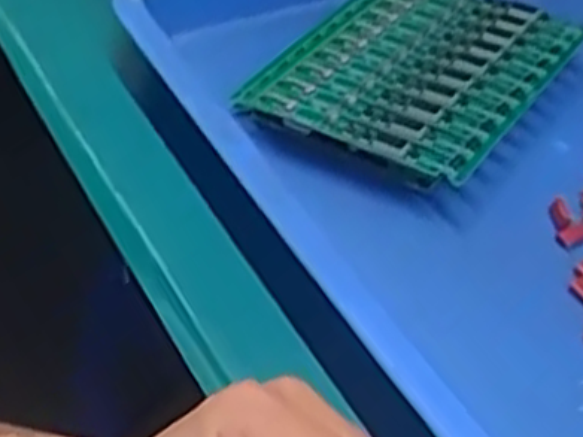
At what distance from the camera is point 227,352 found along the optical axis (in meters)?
0.42

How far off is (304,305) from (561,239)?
12.3 cm

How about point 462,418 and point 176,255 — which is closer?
point 462,418

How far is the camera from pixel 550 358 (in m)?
0.41

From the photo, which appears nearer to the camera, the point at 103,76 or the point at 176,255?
the point at 176,255

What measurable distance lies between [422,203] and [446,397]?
139 millimetres

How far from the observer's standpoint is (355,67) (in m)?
0.52

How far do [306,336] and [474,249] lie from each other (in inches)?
3.58

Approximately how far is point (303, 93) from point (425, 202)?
0.08m

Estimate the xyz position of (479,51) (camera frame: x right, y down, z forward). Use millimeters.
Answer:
(97, -86, 521)

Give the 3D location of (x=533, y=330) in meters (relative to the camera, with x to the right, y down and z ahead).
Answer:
(0.102, 0.047, 0.428)

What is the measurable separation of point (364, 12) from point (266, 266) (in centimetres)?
18.4

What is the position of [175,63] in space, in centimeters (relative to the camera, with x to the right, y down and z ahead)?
(-5.7, -7.6, 50.7)

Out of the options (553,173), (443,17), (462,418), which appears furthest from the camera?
(443,17)

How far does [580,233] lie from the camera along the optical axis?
0.46 meters

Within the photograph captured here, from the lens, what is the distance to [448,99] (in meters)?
0.49

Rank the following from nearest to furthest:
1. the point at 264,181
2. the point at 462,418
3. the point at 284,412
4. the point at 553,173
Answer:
the point at 284,412 → the point at 462,418 → the point at 264,181 → the point at 553,173

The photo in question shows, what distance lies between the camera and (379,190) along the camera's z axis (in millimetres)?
486

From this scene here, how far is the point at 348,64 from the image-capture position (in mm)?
518

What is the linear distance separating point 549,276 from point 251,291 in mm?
131

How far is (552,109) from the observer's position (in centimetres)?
52.3

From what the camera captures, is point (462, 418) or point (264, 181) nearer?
point (462, 418)

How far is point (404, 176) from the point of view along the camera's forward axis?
0.48 meters
